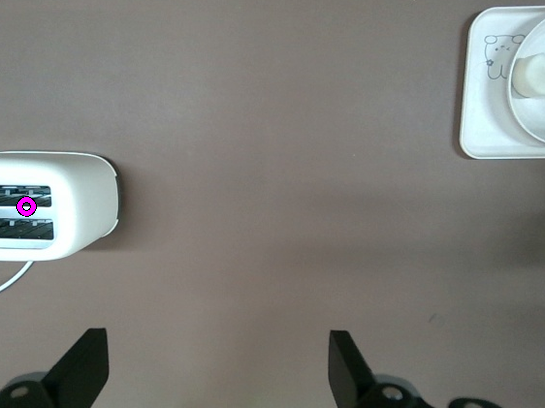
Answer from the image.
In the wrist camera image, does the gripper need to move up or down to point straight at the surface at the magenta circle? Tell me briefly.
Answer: Should be up.
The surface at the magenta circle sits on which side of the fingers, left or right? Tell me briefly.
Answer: Going by the photo, left.
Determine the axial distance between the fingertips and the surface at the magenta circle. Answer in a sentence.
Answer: The surface at the magenta circle is 30.6 cm ahead.
